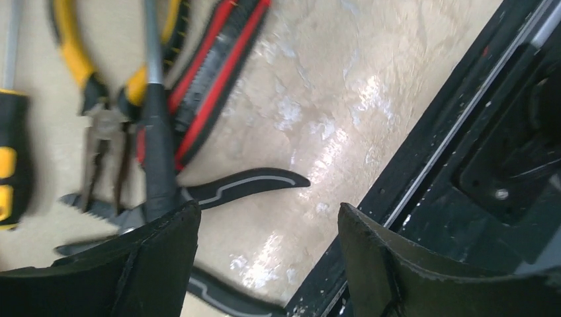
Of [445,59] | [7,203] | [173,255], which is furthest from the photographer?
[445,59]

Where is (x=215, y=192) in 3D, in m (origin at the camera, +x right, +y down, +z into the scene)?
(-0.048, 0.022, 0.196)

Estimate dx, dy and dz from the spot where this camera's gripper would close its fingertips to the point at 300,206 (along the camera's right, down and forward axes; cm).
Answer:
(2.0, 1.0, 6.9)

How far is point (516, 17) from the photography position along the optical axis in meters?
0.23

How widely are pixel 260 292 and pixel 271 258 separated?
0.093ft

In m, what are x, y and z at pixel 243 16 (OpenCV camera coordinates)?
(-0.027, -0.093, 0.182)

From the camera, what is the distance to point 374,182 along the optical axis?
22.4 centimetres

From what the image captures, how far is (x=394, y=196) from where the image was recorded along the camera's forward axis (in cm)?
22.8

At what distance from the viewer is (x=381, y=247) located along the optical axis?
0.283 feet

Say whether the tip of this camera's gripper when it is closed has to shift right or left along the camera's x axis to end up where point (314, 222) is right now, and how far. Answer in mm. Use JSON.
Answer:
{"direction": "right", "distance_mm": 31}

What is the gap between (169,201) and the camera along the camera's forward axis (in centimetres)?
16.2

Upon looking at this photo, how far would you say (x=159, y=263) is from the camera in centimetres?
9.7

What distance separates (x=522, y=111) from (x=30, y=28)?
352 millimetres

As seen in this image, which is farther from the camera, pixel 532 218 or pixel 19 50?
pixel 532 218

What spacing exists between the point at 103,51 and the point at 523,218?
347mm

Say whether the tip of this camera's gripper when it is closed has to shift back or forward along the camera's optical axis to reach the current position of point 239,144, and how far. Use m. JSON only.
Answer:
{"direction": "forward", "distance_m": 0.056}

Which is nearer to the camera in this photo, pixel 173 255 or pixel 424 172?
pixel 173 255

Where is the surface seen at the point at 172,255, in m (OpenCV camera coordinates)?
(-0.043, 0.036, 0.108)

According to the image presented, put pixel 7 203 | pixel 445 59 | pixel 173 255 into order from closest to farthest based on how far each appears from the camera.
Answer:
pixel 173 255 < pixel 7 203 < pixel 445 59

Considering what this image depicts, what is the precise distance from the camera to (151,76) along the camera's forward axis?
16.7 centimetres

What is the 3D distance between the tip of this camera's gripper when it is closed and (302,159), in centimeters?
7.2

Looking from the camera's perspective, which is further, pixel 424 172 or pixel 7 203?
pixel 424 172

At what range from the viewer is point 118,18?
0.18 m

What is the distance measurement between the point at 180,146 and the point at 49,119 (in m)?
0.09

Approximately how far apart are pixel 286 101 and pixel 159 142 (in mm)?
91

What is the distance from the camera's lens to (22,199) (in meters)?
0.18

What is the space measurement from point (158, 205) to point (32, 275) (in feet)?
0.36
